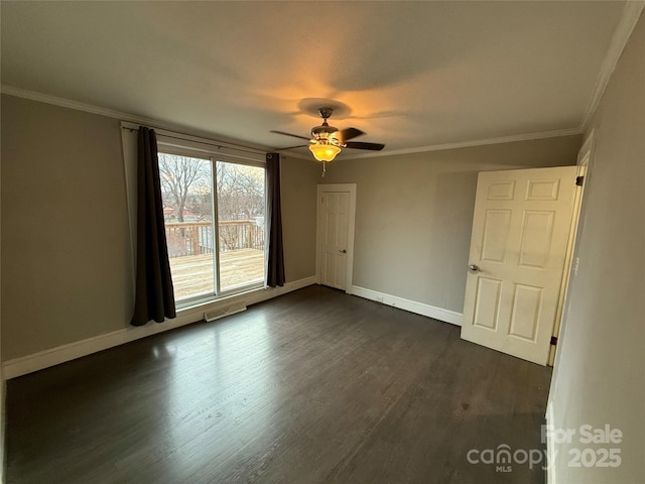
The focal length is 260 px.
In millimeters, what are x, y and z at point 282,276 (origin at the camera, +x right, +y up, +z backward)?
(-659, -575, -4344)

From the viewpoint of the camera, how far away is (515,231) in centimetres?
281

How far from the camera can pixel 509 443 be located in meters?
1.80

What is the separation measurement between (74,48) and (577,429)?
3214 millimetres

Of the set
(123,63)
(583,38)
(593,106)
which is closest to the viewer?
(583,38)

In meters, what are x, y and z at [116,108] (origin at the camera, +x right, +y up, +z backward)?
(-1.93, 1.25, -2.46)

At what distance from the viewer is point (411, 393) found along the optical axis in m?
2.26

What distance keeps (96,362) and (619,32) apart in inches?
171

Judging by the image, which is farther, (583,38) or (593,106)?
(593,106)

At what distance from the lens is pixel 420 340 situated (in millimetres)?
3156

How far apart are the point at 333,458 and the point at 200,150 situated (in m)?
3.43

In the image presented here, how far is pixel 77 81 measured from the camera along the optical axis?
6.25 ft

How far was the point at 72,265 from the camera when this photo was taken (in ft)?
8.17

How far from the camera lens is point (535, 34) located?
4.10ft

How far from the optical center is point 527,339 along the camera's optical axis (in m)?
2.79

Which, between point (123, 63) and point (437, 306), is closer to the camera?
point (123, 63)

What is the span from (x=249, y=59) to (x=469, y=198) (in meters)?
2.98

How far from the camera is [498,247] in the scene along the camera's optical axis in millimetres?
2930

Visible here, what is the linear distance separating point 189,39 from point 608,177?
2.20 m

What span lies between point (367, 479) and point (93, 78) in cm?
318

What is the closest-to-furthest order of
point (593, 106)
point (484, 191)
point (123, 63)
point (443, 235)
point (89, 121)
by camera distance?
point (123, 63), point (593, 106), point (89, 121), point (484, 191), point (443, 235)

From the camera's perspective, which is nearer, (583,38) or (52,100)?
(583,38)

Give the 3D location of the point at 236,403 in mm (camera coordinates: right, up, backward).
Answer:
(-689, -1293, -2098)
